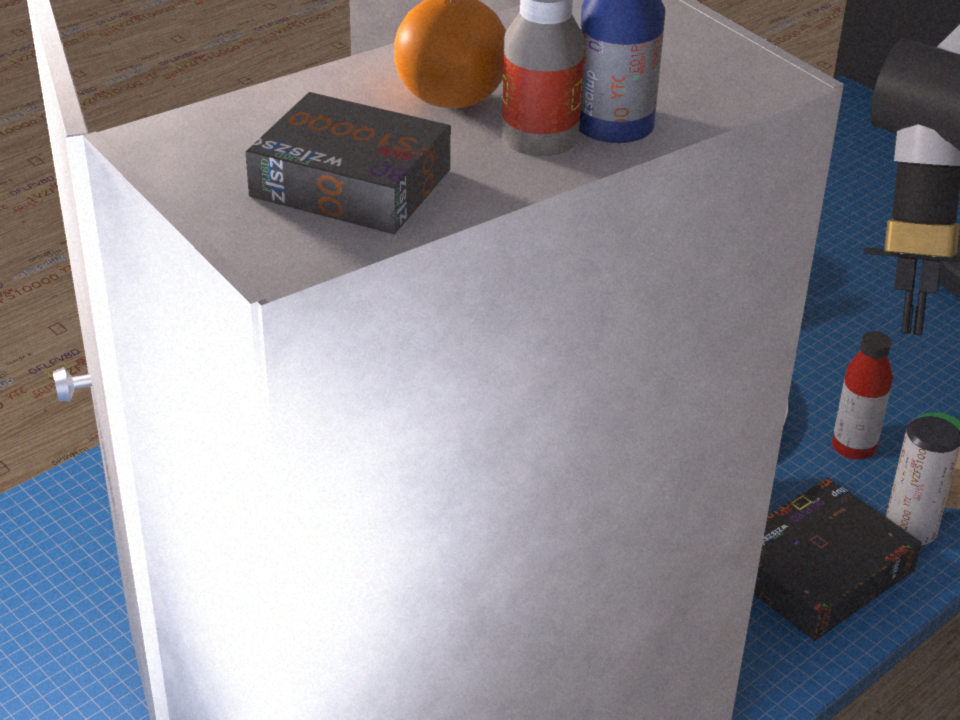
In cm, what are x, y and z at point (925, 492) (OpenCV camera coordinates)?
(43.6, 13.0, 160.0)

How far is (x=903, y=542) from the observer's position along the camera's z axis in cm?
159.7

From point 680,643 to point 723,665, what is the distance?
0.082 meters

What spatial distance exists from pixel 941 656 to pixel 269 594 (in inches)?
71.27

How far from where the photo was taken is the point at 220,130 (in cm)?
99.0

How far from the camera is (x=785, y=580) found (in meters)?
1.553

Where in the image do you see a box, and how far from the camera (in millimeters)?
(349, 162), 905 millimeters

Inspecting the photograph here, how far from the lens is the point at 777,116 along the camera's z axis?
1023mm

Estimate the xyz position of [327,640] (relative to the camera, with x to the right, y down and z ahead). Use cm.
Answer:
(-9.6, 17.7, 103.2)

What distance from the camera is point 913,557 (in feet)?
5.262

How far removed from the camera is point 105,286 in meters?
1.050

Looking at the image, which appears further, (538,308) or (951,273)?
(951,273)

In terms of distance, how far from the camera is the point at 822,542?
62.78 inches

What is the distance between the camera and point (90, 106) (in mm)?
3856

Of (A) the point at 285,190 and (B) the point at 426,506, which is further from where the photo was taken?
(B) the point at 426,506

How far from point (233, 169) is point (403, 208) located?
0.116 meters

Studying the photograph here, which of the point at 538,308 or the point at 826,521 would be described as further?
the point at 826,521

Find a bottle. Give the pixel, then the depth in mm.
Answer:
(542, 79), 943 mm

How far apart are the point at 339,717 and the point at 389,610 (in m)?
0.088
